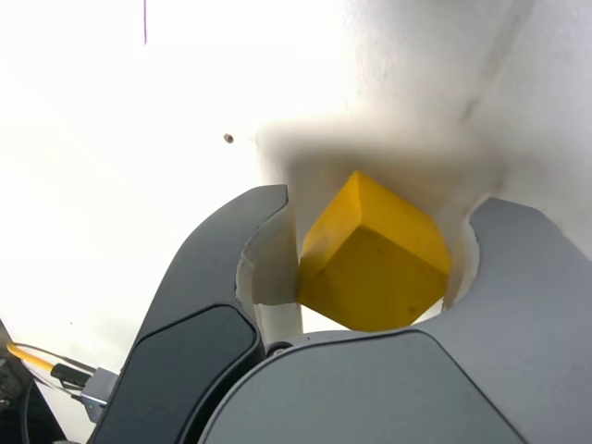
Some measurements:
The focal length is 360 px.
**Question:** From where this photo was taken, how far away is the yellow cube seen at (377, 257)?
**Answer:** 11.5 cm

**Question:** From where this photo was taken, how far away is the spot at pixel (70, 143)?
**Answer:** 18.6 cm

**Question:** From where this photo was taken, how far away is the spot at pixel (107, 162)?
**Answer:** 18.7 cm

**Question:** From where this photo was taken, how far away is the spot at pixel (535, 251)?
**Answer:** 7.5 cm

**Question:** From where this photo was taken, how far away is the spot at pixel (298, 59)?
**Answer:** 12.9 cm

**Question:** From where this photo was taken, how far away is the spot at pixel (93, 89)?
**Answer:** 16.0 cm

